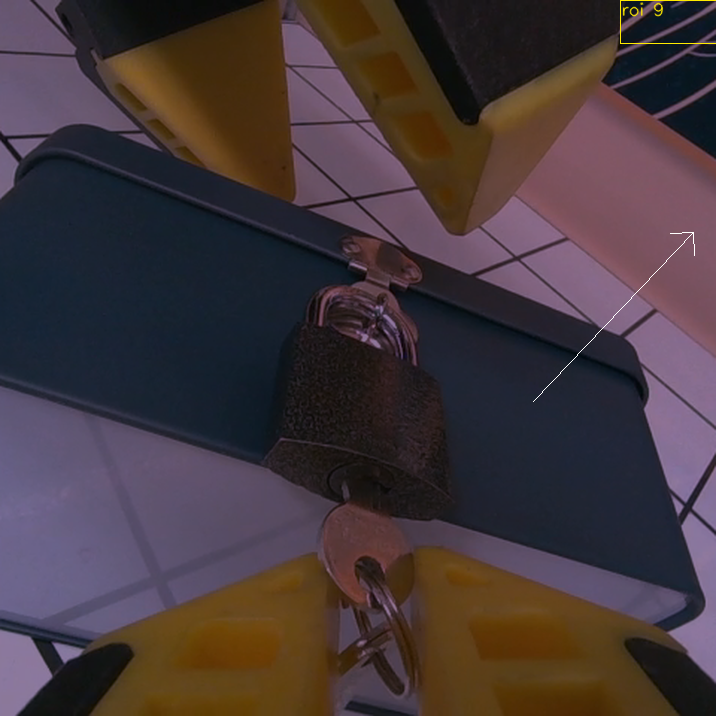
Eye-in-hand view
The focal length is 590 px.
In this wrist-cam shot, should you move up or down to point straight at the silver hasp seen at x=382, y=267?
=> up
